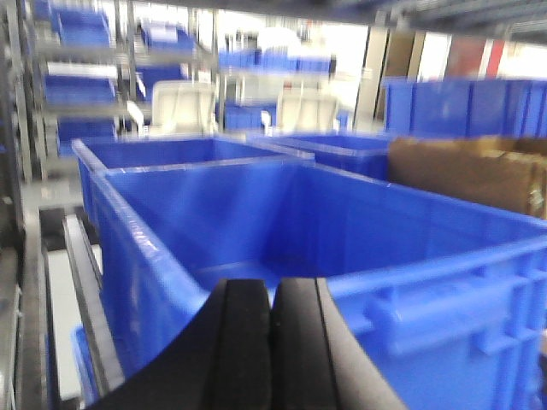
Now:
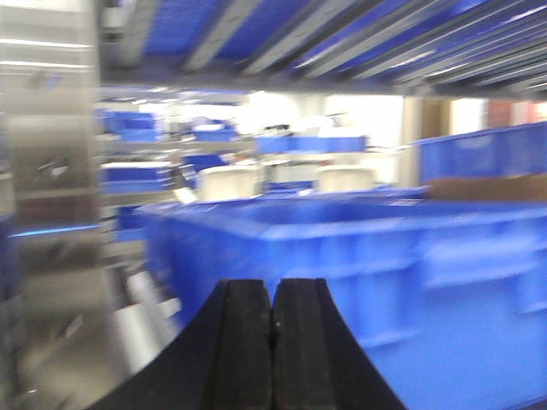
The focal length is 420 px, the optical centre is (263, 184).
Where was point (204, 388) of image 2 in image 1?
on the gripper
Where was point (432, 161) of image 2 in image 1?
[397, 105]
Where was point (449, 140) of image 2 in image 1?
[420, 87]
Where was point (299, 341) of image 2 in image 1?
on the gripper
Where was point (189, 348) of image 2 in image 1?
on the gripper
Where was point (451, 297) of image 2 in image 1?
[410, 355]
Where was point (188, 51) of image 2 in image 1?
out of view
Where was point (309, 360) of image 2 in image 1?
on the gripper
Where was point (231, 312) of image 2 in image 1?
on the gripper
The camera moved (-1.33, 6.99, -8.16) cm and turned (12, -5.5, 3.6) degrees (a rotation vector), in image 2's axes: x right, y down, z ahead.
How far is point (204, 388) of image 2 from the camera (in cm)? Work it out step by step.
Match in image 1: it moves with the camera, so can't triangulate
Estimated depth ≈ 6.9 cm
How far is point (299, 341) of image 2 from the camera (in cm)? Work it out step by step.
Match in image 1: it moves with the camera, so can't triangulate
Estimated depth ≈ 8.6 cm
